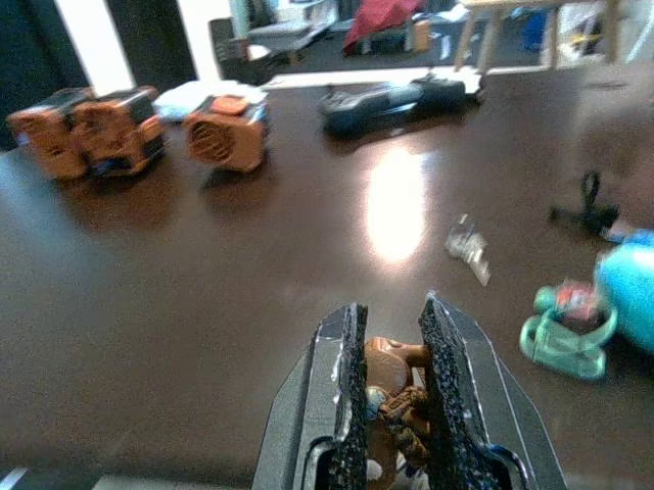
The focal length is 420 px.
How far does point (506,238) lie from the point of view of this shot?
1: 20.3 centimetres
2: 45.5 centimetres
3: 68.1 centimetres
4: 30.3 centimetres

4: 30.3 centimetres

How far does point (355,265) lie from the point of view of this shot?
1: 29.5 centimetres
2: 60.8 centimetres

1: 29.5 centimetres

How far does point (328,329) lie from the point of view of this shot?
1: 9.4 centimetres
2: 13.9 centimetres

1: 9.4 centimetres

How far does point (110,446) lie from the point of view of this shot?
1: 31.1 centimetres
2: 19.7 centimetres

2: 19.7 centimetres

